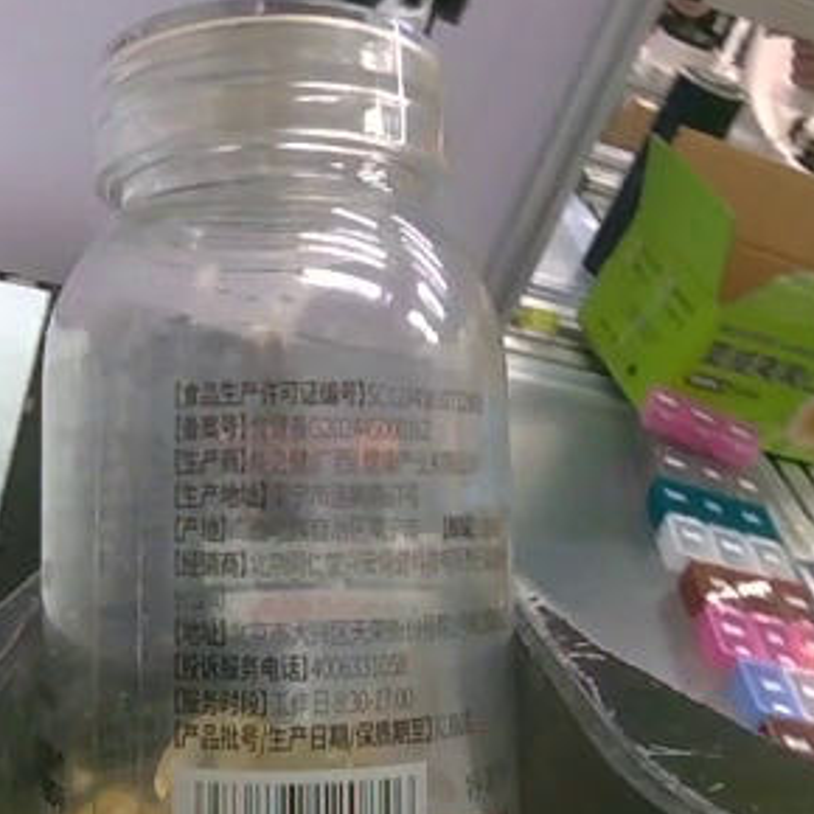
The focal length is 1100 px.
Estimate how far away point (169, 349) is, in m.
0.105
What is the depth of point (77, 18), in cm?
72.4
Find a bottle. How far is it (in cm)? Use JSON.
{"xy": [282, 798], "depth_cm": 9.8}
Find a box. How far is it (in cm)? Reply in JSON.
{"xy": [714, 307], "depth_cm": 80.1}
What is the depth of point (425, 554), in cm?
10.6
